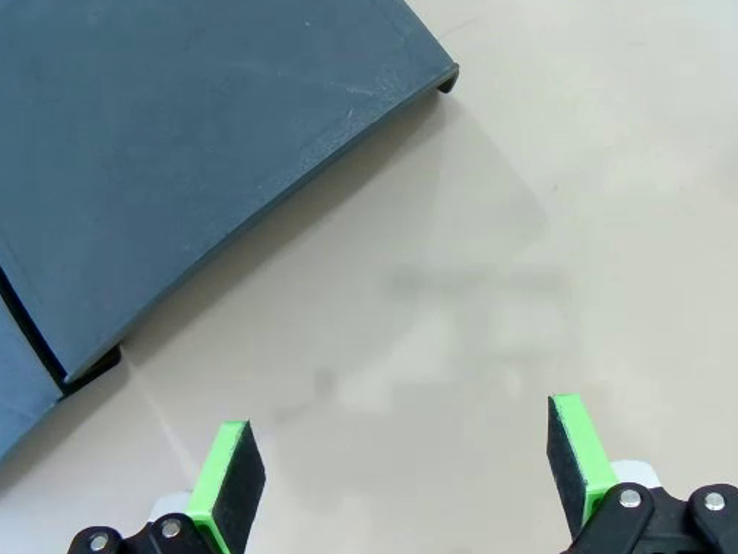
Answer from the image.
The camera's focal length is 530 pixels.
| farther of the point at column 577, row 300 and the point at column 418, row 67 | The point at column 577, row 300. |
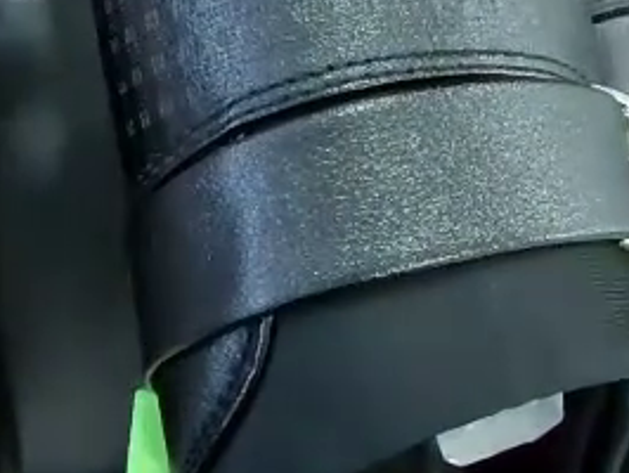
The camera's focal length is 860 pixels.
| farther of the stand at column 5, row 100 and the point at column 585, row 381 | The stand at column 5, row 100. |
